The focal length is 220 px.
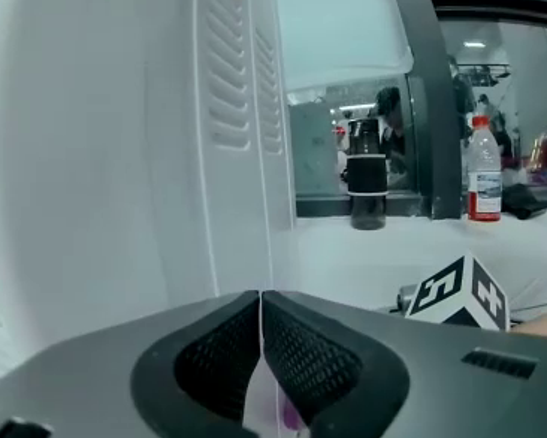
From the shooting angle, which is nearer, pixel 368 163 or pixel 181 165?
pixel 181 165

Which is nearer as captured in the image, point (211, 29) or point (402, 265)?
point (211, 29)

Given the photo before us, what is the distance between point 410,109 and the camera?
57.2cm

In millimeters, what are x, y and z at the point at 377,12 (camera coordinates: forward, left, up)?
(477, -326, 596)

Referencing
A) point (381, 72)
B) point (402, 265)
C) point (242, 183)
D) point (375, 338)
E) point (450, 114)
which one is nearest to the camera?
point (375, 338)

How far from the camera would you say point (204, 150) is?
0.122 metres

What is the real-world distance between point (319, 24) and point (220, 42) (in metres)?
0.667

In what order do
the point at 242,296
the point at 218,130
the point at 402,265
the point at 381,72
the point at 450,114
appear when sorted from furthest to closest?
the point at 381,72, the point at 450,114, the point at 402,265, the point at 218,130, the point at 242,296

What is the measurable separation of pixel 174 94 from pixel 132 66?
0.088 ft

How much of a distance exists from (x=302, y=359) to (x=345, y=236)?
42.8 centimetres

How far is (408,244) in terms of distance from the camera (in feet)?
1.345

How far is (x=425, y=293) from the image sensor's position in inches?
7.09

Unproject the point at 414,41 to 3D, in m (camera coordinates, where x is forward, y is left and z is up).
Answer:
(0.430, -0.381, 0.445)

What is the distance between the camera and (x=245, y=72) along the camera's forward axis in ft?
0.477

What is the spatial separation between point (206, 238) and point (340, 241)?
15.26 inches

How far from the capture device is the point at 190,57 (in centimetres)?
10.7

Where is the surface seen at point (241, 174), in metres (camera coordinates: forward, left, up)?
(0.150, 0.022, 0.030)

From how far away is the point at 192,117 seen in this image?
0.373 feet

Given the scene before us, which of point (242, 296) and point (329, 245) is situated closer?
point (242, 296)

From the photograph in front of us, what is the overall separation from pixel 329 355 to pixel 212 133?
0.125 m

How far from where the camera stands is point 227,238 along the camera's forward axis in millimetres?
139

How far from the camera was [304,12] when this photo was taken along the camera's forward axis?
54.6 centimetres

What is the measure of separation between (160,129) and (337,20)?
745 millimetres
